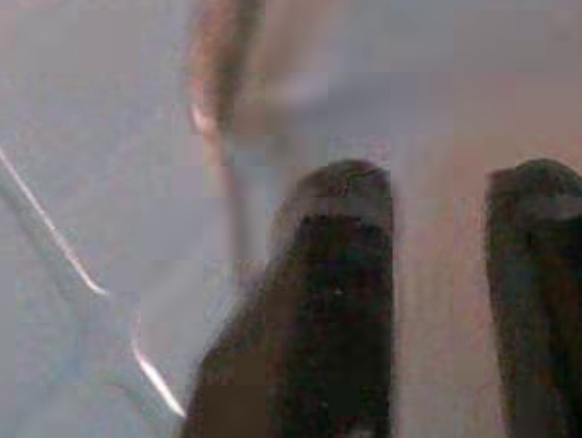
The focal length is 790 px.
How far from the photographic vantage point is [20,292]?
0.157 m

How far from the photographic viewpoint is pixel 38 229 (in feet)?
0.545

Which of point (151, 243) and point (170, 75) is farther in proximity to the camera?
point (170, 75)

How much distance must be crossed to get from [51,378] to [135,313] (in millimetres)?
17

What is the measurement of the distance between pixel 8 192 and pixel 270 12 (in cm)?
6.9

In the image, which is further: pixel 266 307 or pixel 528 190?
pixel 528 190

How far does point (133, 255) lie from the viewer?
0.491 ft

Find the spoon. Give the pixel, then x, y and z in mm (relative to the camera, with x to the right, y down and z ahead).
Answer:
[231, 30], at (-13, -43, 180)

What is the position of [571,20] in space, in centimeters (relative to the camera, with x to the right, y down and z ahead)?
(5.2, -3.7, 13.8)

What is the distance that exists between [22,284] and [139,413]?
0.145ft

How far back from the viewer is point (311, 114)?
0.499 feet

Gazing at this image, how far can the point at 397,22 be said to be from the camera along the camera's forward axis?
158 mm

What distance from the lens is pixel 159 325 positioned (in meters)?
0.137

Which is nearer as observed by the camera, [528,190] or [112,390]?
[528,190]

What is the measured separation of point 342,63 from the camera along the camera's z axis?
0.157 meters

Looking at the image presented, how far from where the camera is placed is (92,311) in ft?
0.479

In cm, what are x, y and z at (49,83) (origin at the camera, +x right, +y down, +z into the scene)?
(-5.8, -3.4, 19.9)
